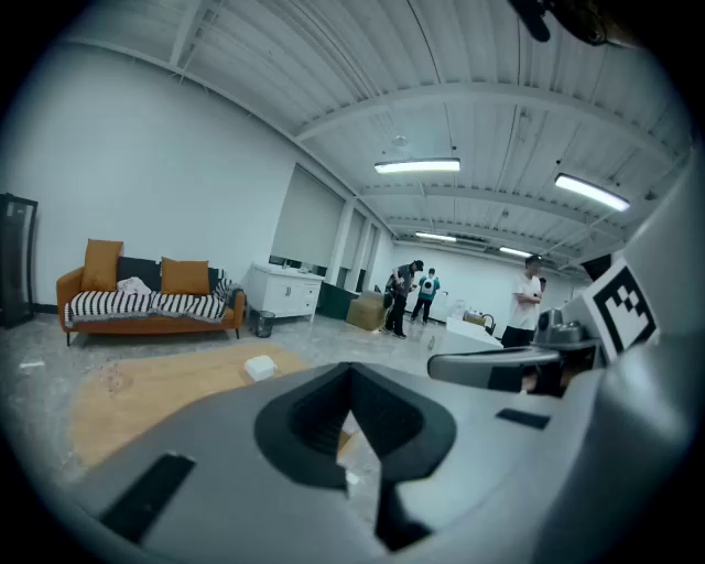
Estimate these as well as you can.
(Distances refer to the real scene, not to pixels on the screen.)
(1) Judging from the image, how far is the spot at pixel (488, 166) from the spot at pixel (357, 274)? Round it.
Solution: 3.59m
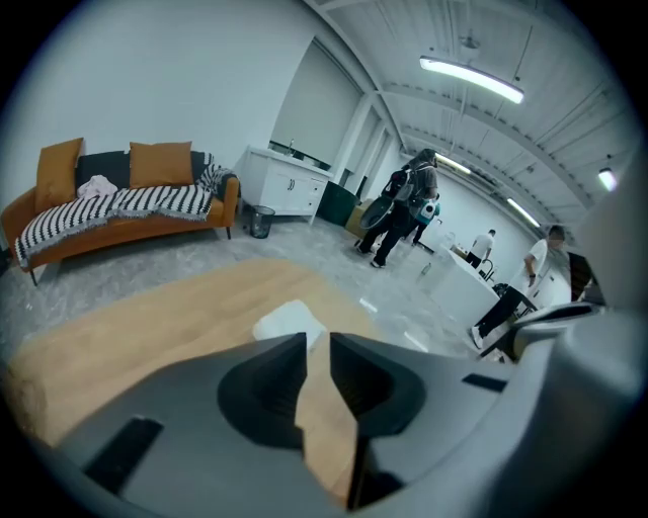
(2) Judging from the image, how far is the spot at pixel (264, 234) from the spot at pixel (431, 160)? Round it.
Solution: 1.89m
